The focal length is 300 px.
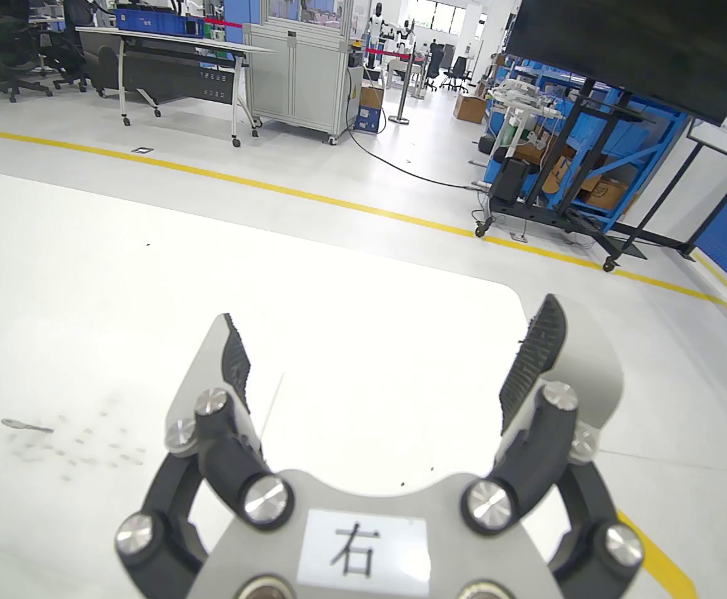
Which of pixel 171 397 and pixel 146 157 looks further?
pixel 146 157

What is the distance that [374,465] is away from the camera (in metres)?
0.274

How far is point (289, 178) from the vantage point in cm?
234.8

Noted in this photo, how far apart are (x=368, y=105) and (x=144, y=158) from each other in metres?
2.404

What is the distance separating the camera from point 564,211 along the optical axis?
2197 millimetres

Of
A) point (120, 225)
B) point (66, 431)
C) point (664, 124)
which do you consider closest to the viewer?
point (66, 431)

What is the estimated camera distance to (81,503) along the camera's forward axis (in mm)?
215

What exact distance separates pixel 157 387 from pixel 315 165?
2644 millimetres

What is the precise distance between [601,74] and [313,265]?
1.833 metres

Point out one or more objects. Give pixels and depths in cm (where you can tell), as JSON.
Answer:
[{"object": "white label", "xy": [363, 550], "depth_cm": 5.0}, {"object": "dark screen", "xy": [628, 42]}, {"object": "framed signboard", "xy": [718, 129]}]

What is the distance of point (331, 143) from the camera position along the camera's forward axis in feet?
10.057

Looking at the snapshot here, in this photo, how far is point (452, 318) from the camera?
0.426 metres

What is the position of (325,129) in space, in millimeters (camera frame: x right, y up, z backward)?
(-362, 1715, -2991)

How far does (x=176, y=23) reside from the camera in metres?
2.252

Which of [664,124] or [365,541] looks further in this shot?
[664,124]

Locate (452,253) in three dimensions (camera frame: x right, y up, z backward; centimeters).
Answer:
(58.3, 30.0, -192.6)

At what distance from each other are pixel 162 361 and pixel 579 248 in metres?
2.692

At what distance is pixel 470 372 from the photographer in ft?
1.196
